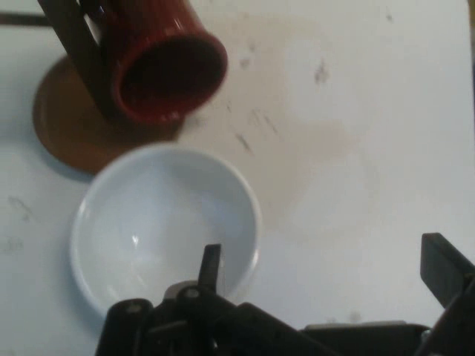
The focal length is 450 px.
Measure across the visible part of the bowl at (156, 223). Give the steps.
True span ≈ 14.6 cm
Edge pixels: (70, 242), (258, 208)
Apparent span = √((258 − 70)² + (242 − 208)²) = 191 px
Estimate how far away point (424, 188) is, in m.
0.425
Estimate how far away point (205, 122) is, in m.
0.451
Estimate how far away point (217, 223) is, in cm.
39.4
